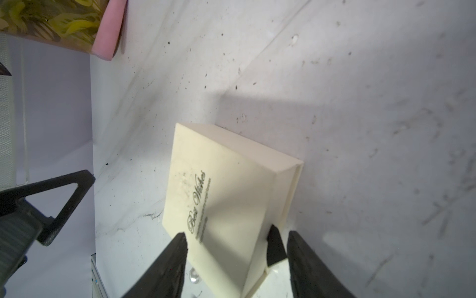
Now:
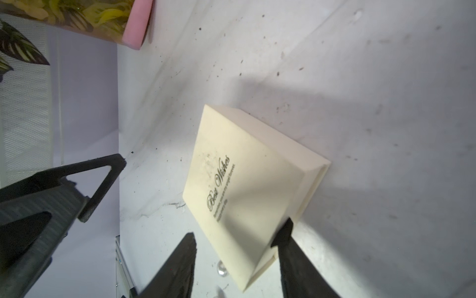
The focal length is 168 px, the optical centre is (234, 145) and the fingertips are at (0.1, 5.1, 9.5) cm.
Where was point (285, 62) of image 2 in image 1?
[242, 77]
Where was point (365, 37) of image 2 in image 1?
[301, 58]
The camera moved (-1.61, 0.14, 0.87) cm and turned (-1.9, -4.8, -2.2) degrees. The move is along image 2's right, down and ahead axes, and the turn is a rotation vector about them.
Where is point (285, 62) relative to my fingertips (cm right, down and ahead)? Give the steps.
Same point in image 1: (242, 77)
Lens distortion: small
Without the rotation = (242, 77) rotated by (1.9, 4.8, 2.2) degrees = (259, 70)
Disparity in x = 259 − 285 = -26 px
Pixels from centre = 259 − 234 = 25 px
Depth = (focal length × move right − pixels from centre × move ahead) ÷ disparity = (168 × (-1.61) − 25 × 0.87) ÷ (-26) = (-270.48 − 21.75) ÷ (-26) = -292.23 ÷ (-26) = 11.2 cm
Right of the camera ≈ 3.4 cm
Down from the camera ≈ -5.2 cm
From the fingertips = (right, down, depth) − fingertips = (3.4, -5.2, 11.2) − (0.1, 5.1, 9.5) = (3.3, -10.3, 1.7) cm
Is that point where the fingertips would close? no
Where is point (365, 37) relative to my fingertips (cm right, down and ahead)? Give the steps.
Same point in image 1: (301, 58)
Lens distortion: small
Without the rotation = (301, 58) rotated by (1.9, 4.8, 2.2) degrees = (323, 50)
Disparity in x = 323 − 365 = -42 px
Pixels from centre = 323 − 234 = 89 px
Depth = (focal length × move right − pixels from centre × move ahead) ÷ disparity = (168 × (-1.61) − 89 × 0.87) ÷ (-42) = (-270.48 − 77.43) ÷ (-42) = -347.91 ÷ (-42) = 8.3 cm
Right of the camera ≈ 6.5 cm
Down from the camera ≈ -5.0 cm
From the fingertips = (right, down, depth) − fingertips = (6.5, -5.0, 8.3) − (0.1, 5.1, 9.5) = (6.4, -10.1, -1.2) cm
Is that point where the fingertips would close? no
